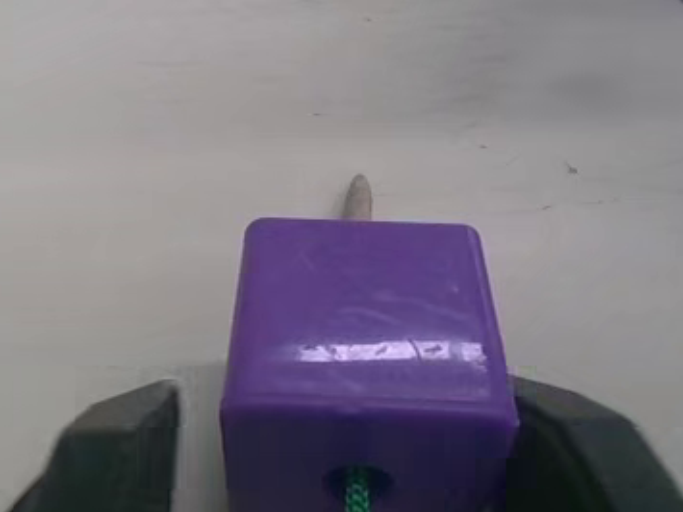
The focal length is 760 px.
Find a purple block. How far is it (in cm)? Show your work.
Location: (364, 343)
Edges: (226, 381), (511, 390)
Size in pixels = sqrt((511 - 226)^2 + (390 - 381)^2) = 285 px
Real size: about 2.9 cm
Distance from the camera = focal length * real size / size in pixels = 760 * 2.9 / 285 = 7.7 cm
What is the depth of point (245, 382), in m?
0.078
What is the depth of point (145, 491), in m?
0.082
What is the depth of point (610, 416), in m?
0.081
